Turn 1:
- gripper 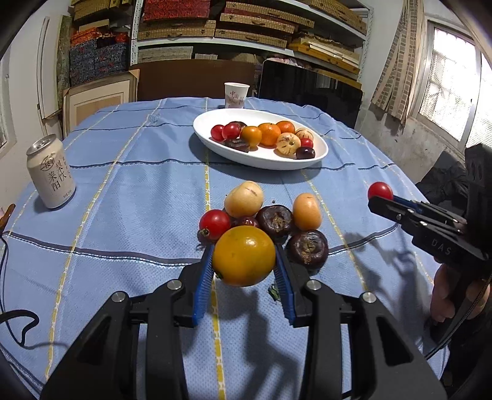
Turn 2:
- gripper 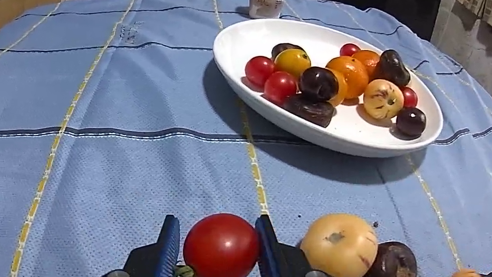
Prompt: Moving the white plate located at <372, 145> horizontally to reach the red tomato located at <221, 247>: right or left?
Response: left

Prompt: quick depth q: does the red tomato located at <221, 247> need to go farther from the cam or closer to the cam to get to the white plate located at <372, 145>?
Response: farther

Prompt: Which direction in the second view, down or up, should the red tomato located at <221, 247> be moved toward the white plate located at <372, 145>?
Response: up

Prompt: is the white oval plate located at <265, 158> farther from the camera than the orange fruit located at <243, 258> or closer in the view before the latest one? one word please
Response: farther

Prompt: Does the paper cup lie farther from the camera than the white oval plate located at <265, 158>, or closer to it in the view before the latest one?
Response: farther

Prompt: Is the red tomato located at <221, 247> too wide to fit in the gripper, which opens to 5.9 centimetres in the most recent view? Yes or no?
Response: No

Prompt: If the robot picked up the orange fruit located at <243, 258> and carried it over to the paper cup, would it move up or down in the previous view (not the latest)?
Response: up

